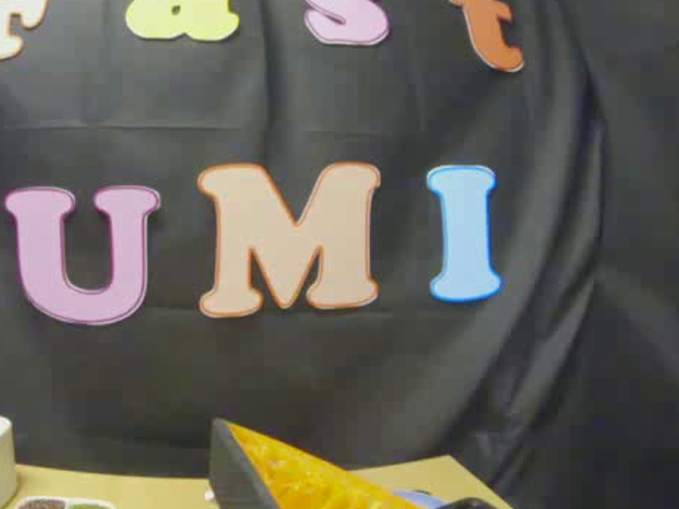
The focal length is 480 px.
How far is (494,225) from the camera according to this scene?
1.118m

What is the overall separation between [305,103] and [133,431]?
0.842 meters

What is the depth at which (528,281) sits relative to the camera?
3.770ft

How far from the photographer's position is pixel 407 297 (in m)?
1.022

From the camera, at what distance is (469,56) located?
3.765 feet

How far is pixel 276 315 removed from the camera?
0.924 metres

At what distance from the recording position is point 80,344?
803 mm

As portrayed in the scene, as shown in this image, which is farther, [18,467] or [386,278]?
[386,278]

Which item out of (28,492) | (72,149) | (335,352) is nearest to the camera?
(28,492)

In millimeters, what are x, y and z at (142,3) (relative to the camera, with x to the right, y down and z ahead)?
(-363, -628, 851)

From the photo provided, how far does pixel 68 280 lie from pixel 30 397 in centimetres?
29.6

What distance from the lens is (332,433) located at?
3.199ft

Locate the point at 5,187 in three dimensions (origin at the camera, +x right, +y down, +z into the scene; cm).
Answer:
(-62.3, -15.2, 74.7)

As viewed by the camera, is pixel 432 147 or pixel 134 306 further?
pixel 432 147

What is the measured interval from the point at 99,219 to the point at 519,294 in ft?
3.199

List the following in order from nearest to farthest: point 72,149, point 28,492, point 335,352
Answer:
point 28,492 < point 72,149 < point 335,352

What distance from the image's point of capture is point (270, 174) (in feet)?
3.031

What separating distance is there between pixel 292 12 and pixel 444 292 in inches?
30.12

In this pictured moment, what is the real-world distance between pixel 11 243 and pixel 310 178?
0.607m

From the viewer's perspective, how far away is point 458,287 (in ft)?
3.510

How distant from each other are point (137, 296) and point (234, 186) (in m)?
0.303

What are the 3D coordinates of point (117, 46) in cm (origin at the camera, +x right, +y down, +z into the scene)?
(-41.3, -50.0, 83.0)

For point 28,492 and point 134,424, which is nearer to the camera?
point 28,492
